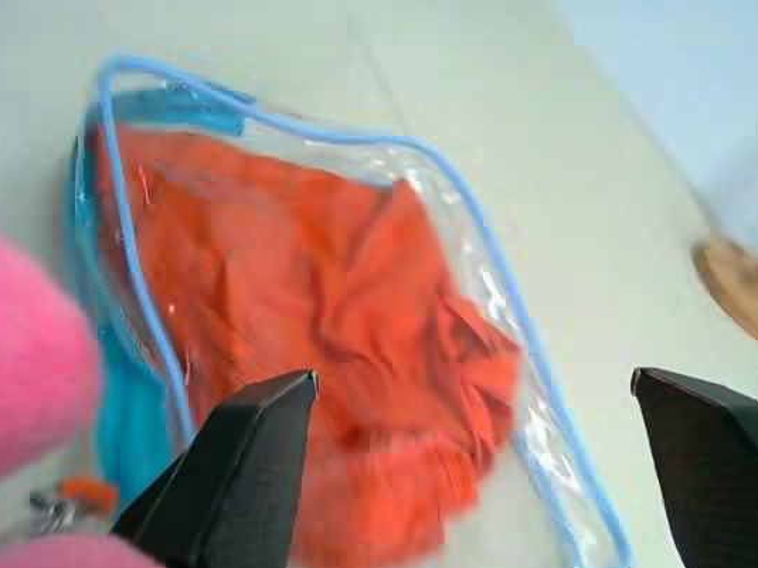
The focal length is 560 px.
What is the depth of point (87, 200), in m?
0.204
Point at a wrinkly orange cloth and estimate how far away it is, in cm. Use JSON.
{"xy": [282, 265], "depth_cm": 23.4}
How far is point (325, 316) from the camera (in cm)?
24.4
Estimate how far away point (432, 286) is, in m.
0.283
